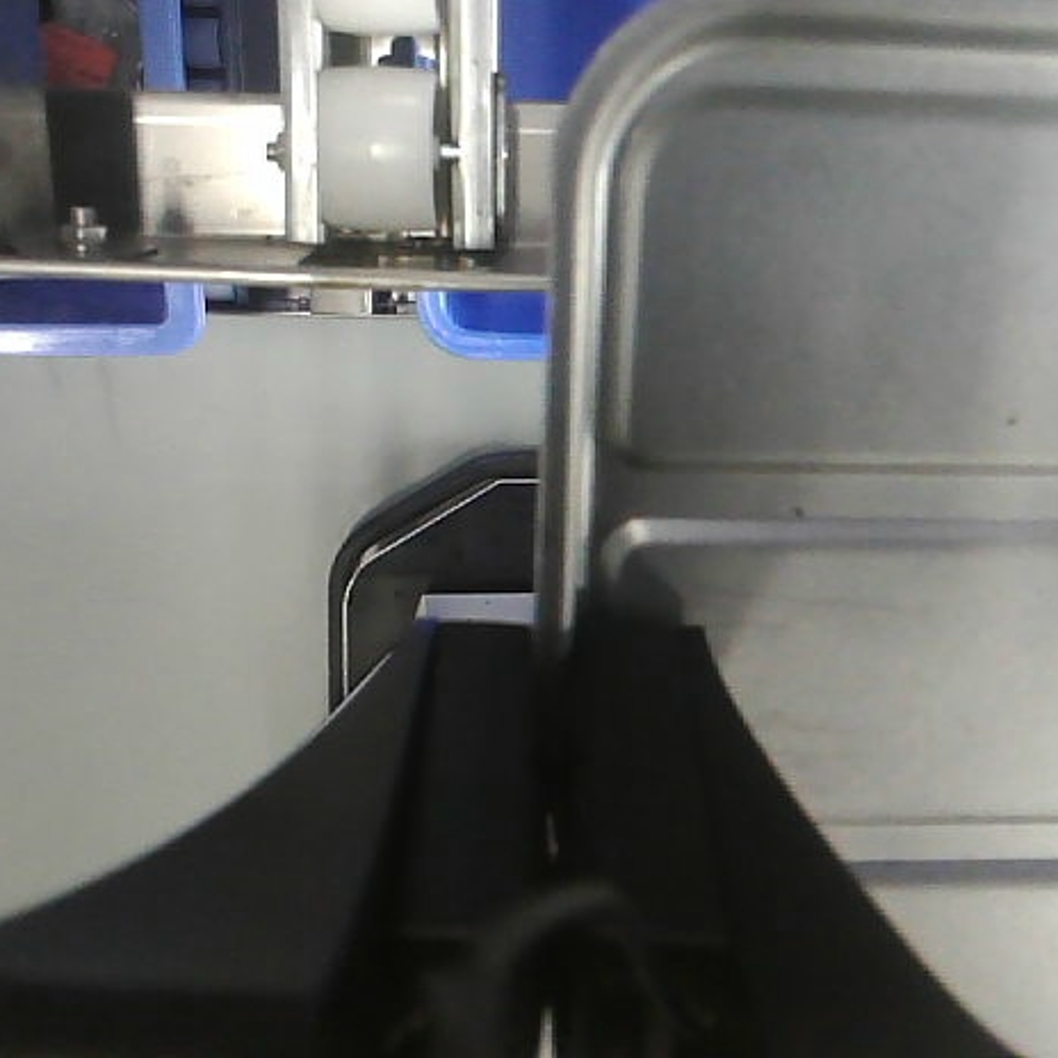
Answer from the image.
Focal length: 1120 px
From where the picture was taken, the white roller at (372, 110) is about 222 millimetres away.
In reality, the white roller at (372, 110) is 24 millimetres wide.
